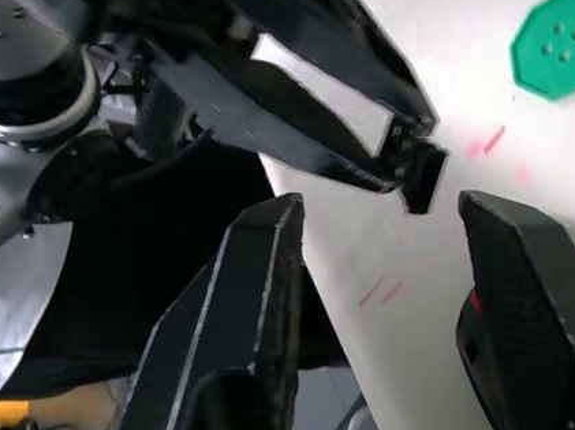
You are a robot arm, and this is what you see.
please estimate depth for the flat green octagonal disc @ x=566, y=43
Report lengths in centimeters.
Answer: 19.5 centimeters.
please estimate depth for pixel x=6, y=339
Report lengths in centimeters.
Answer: 69.7 centimeters.
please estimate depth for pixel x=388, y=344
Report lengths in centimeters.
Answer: 25.2 centimeters.
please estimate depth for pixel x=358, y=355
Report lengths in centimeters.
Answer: 26.9 centimeters.
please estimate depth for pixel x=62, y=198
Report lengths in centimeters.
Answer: 29.3 centimeters.
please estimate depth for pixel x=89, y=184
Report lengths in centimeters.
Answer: 29.6 centimeters.
